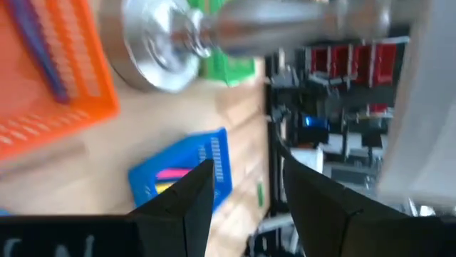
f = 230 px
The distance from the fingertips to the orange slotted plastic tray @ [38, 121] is seven inches.
